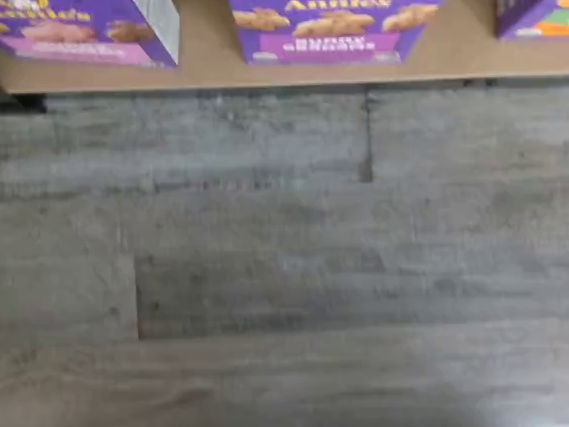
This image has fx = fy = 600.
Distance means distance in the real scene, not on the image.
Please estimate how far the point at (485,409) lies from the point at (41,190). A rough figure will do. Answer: 49 centimeters
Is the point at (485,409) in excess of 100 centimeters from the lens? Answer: No
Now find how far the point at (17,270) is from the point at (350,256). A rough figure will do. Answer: 33 centimeters
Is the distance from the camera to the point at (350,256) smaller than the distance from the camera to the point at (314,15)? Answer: No
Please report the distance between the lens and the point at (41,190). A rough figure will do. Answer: 60 centimeters
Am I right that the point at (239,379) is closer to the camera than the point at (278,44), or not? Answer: No
